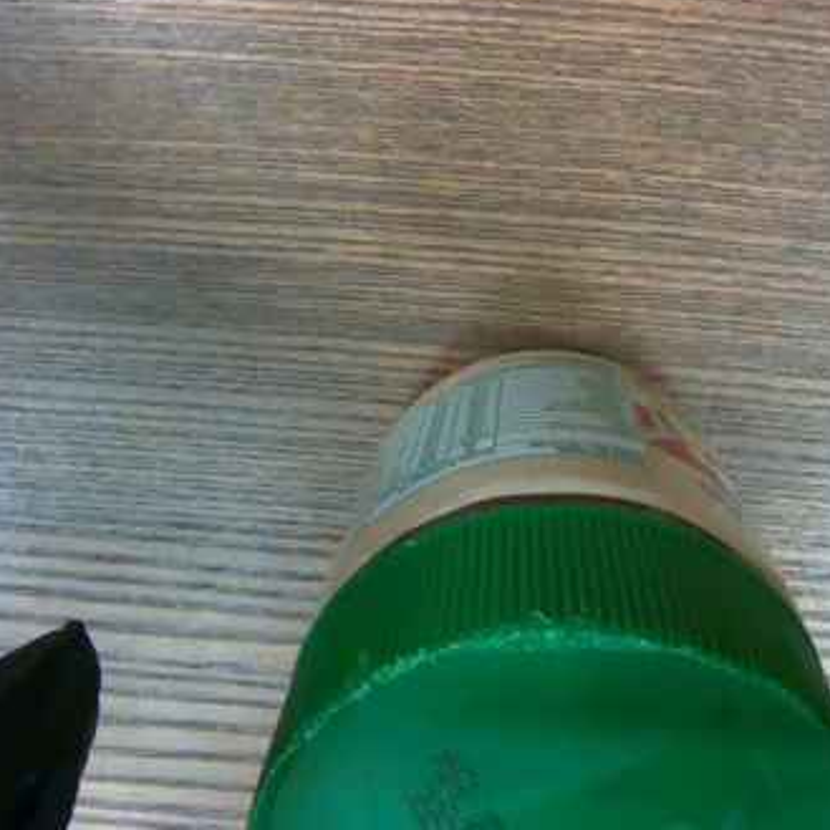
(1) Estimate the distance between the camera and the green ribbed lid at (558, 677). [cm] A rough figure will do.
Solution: 7 centimeters
